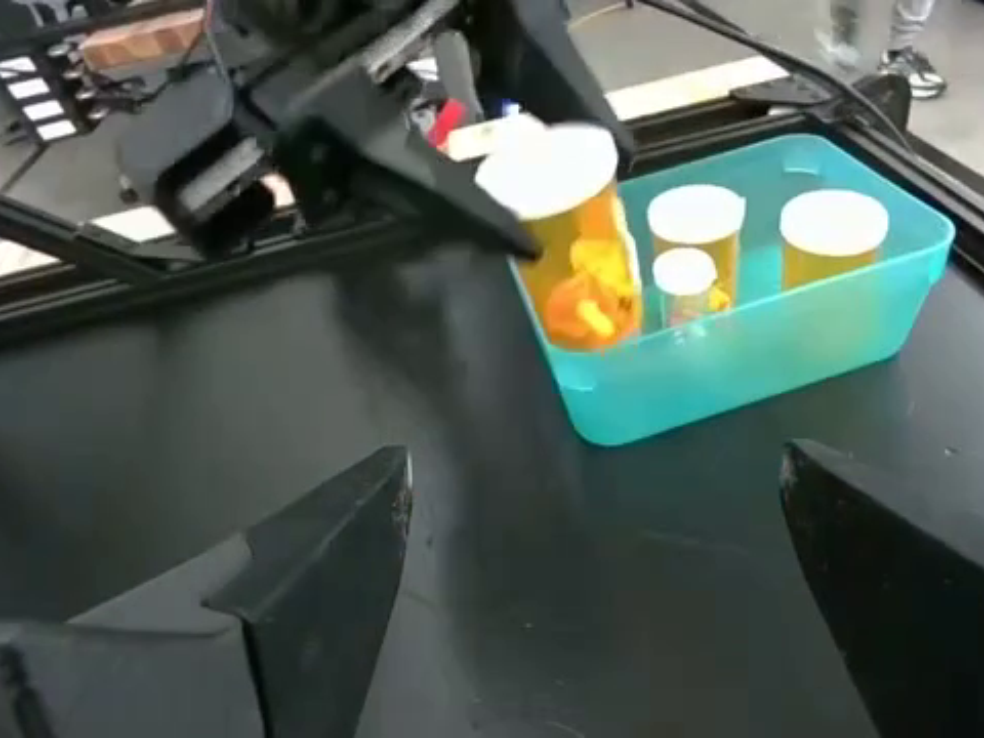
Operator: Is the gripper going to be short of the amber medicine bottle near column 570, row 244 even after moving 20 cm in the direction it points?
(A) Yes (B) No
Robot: B
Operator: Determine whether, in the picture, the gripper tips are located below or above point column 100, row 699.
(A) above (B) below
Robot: A
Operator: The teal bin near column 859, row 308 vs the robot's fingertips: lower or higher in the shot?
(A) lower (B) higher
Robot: B
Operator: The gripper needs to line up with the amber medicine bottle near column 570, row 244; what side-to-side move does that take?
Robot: Left 0.4 cm
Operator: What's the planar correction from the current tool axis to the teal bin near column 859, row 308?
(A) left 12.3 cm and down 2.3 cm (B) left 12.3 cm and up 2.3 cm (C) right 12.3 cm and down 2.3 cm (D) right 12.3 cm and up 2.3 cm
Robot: C
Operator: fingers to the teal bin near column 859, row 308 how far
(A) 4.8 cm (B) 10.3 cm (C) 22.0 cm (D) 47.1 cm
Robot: C
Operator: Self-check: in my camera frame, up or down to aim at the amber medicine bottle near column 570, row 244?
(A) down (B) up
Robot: B
